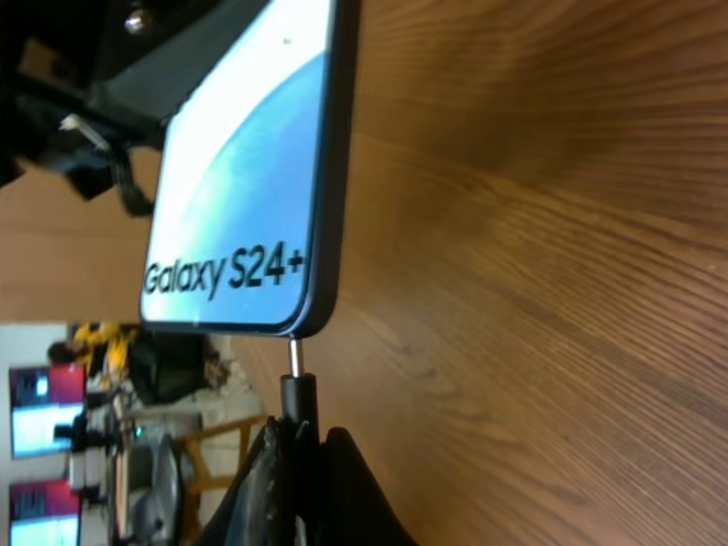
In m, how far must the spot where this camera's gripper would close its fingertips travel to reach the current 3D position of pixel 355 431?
0.434

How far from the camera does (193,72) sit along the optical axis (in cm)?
13.0

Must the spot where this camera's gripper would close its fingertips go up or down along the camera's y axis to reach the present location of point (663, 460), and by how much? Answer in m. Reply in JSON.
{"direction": "down", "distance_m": 0.060}

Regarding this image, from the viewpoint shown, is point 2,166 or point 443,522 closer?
point 2,166

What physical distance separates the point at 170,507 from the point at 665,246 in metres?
1.884

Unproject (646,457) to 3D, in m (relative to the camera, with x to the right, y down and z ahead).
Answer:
(0.146, 0.096, 0.268)

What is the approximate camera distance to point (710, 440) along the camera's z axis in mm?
245

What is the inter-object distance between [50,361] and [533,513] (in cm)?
368.1

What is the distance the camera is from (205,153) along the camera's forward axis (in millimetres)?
125

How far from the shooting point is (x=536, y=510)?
0.325m

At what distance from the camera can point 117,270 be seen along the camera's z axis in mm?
737

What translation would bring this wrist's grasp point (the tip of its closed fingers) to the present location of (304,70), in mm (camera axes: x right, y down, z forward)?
(-4, -77, 8)

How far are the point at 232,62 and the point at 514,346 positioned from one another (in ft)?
0.904

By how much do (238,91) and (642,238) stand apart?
0.768 feet

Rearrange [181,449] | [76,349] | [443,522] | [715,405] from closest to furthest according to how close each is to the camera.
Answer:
[715,405]
[443,522]
[181,449]
[76,349]

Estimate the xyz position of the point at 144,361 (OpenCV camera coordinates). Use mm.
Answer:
(-1534, 621, 3310)

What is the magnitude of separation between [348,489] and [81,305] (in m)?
0.791

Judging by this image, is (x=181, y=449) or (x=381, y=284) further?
(x=181, y=449)

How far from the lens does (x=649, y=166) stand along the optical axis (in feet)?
0.879

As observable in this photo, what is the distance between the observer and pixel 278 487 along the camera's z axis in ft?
0.221

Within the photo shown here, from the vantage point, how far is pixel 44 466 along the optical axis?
9.115 ft

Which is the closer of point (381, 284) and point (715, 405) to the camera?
point (715, 405)

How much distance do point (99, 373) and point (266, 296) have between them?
3.679 meters

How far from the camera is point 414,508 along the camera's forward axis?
0.429m

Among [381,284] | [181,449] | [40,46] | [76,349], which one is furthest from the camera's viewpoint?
[76,349]

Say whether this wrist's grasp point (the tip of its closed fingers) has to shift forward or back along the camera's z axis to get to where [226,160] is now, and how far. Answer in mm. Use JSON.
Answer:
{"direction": "forward", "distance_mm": 23}

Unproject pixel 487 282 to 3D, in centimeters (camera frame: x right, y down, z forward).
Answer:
(8.7, 0.7, 36.0)
